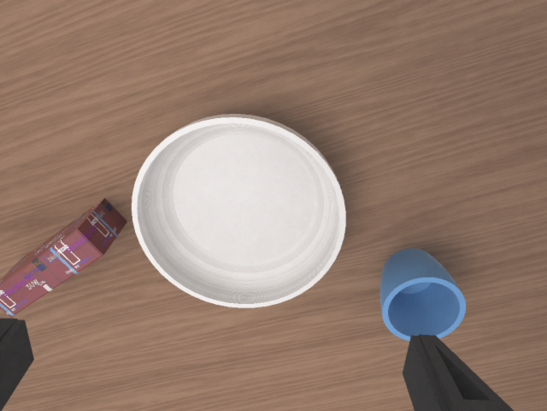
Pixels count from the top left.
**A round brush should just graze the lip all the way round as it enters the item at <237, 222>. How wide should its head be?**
about 0.11 meters

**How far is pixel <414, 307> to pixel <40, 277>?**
about 0.22 meters

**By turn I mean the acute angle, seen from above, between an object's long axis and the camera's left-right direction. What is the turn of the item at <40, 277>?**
about 36°

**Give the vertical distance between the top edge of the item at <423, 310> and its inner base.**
about 0.03 meters

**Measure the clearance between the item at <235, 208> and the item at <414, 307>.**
about 0.03 meters

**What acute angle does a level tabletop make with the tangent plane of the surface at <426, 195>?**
about 0°

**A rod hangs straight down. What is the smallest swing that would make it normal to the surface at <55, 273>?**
about 0°

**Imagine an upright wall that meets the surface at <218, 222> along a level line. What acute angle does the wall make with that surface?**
about 90°

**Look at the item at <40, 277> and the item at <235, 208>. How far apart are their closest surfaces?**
about 0.02 meters

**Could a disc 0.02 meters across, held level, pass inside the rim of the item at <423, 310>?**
yes

